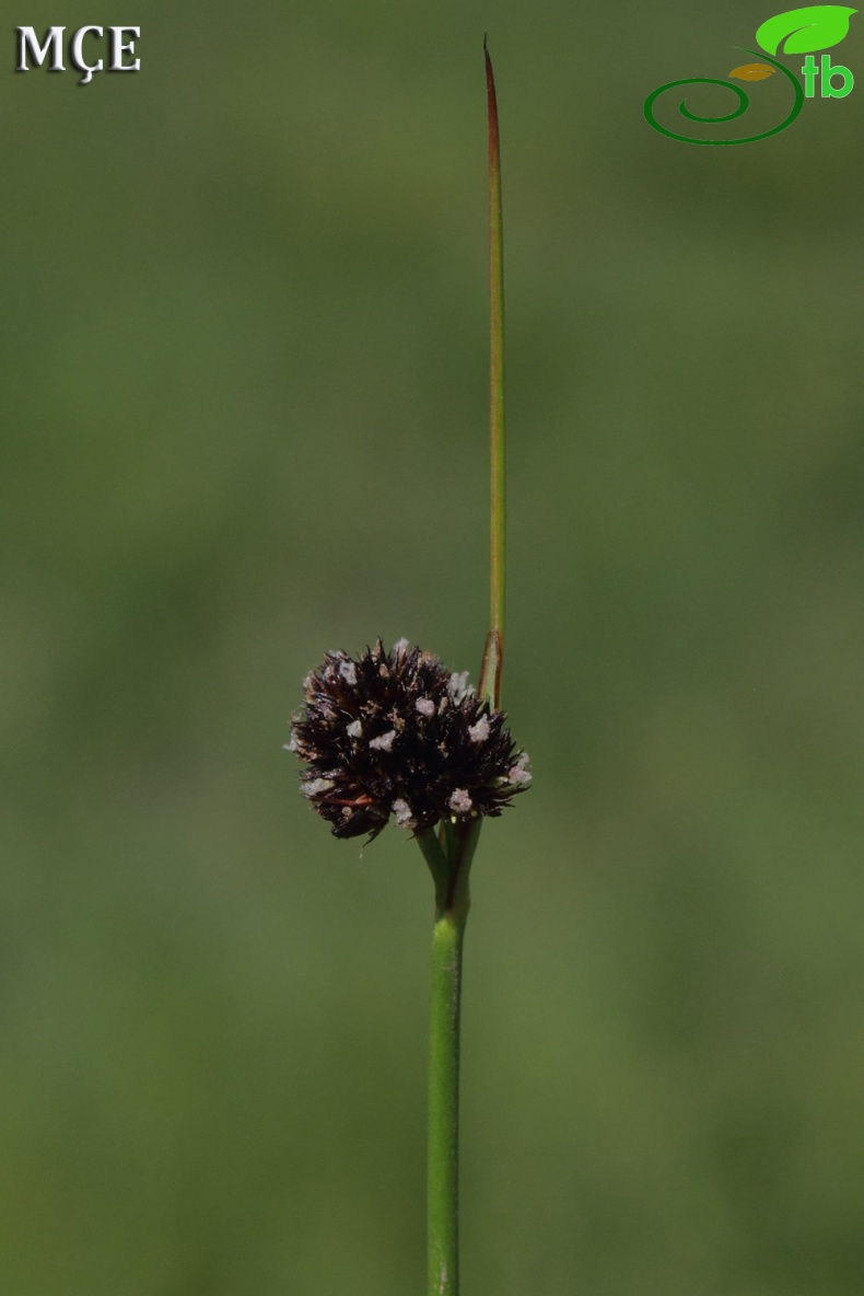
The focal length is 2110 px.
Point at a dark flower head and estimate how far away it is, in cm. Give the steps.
Position in the image: (400, 743)
Opposite edges: (296, 717), (530, 776)
Apparent span = √((530 - 296)² + (776 - 717)²) = 241 px
Physical span ≈ 1.4 cm
Depth = focal length × physical span / apparent span = 2110 × 1.4 / 241 = 12.3 cm
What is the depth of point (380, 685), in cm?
13.1
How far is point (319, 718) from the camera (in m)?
0.13
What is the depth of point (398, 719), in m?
0.13
